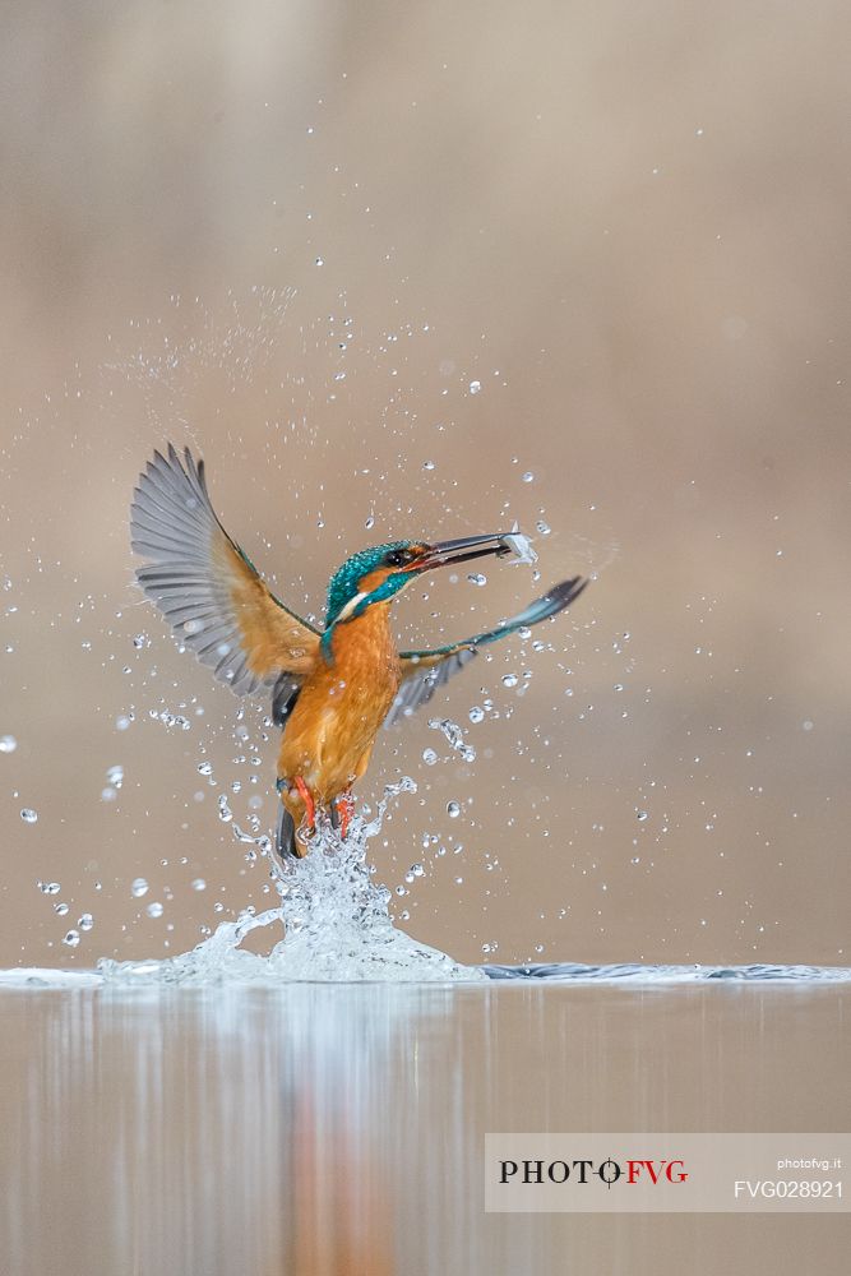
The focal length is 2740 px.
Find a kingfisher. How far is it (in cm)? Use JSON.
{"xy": [299, 651], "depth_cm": 88.4}
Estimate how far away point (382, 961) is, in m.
0.85
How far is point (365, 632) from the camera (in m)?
0.86
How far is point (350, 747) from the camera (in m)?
0.87
